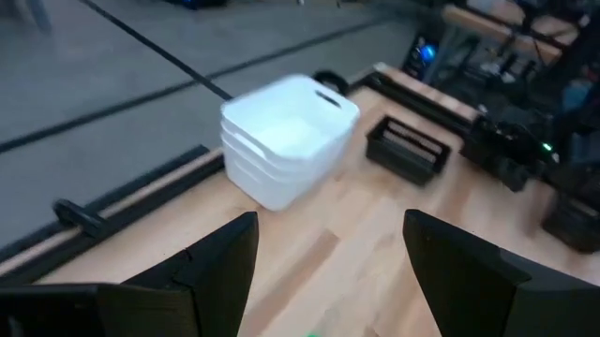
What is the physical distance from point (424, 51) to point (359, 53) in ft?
2.701

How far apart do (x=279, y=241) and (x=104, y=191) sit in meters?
1.362

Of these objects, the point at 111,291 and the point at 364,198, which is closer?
the point at 111,291

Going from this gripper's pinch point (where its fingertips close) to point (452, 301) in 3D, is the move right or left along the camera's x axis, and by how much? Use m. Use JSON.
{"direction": "right", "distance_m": 0.028}

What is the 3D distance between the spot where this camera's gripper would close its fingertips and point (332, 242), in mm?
358

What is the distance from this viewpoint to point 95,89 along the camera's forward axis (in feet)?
6.443

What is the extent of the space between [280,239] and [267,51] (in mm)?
2714

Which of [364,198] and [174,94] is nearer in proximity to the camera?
[364,198]

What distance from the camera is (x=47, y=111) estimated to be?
173.8cm

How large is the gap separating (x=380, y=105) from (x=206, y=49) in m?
2.313

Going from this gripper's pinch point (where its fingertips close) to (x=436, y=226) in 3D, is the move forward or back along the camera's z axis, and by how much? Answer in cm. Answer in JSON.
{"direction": "back", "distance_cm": 2.1}

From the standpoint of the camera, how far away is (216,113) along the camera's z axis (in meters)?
2.033

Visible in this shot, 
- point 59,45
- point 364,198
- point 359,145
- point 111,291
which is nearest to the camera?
point 111,291

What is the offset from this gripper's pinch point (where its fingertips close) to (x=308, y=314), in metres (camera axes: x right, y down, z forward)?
(-0.003, 0.157, 0.264)

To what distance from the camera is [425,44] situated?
2550 mm

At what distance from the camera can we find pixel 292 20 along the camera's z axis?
350.9 cm

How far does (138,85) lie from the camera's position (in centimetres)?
207.8

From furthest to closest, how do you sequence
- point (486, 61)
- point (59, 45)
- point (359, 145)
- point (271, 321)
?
1. point (486, 61)
2. point (59, 45)
3. point (359, 145)
4. point (271, 321)

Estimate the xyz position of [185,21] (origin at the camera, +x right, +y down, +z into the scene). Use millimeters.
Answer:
(-1151, -1474, 2945)

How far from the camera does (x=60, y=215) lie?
382 mm

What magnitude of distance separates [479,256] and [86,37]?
310.2cm

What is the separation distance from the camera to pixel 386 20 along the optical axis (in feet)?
14.065

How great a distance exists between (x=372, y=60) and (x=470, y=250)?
3403mm

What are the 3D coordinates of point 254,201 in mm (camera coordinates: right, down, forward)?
(-76, 48, 480)

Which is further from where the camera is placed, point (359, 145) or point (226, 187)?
point (359, 145)

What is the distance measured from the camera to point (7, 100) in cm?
173.5

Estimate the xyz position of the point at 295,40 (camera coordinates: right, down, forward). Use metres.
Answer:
(-0.074, -1.352, 3.125)
